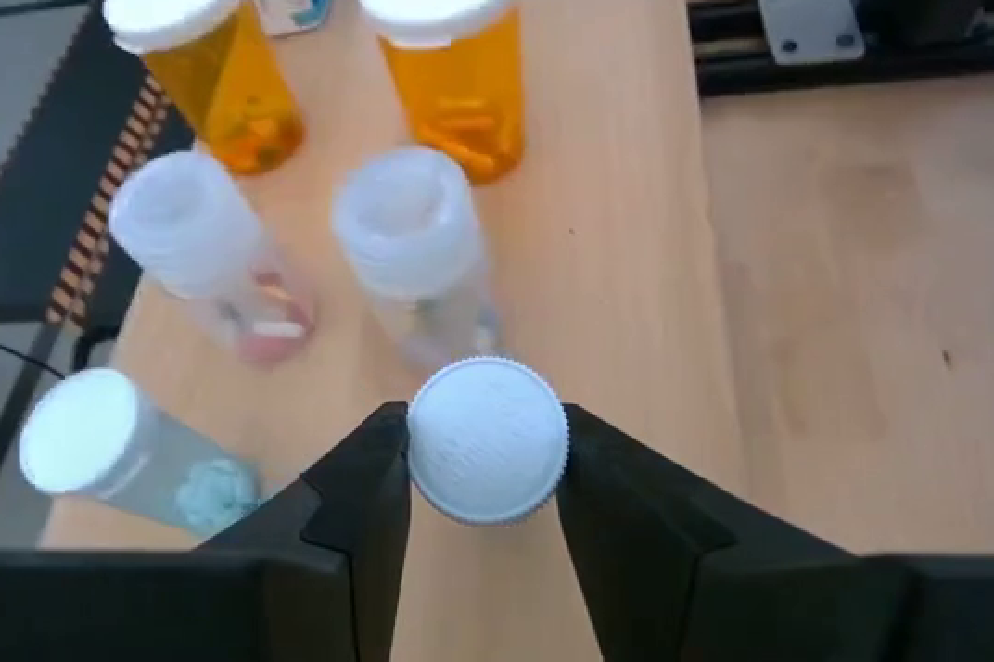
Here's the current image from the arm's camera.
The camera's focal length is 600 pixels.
What's the z-distance of the white cap @ (488, 427) from the camera? -> About 91 mm.
Does the white cap @ (488, 427) fit in 39 mm of space side to side? -> yes
